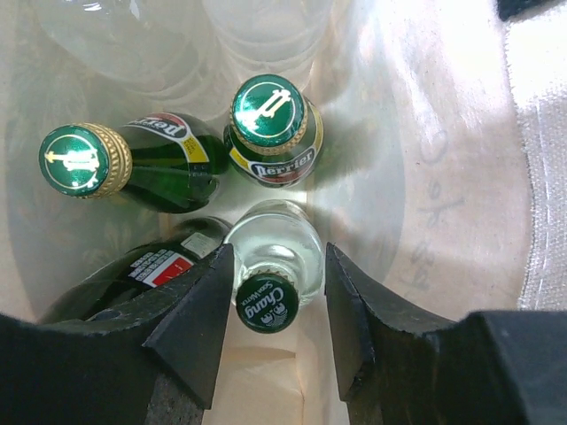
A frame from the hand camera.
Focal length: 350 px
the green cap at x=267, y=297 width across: 2.6 cm.
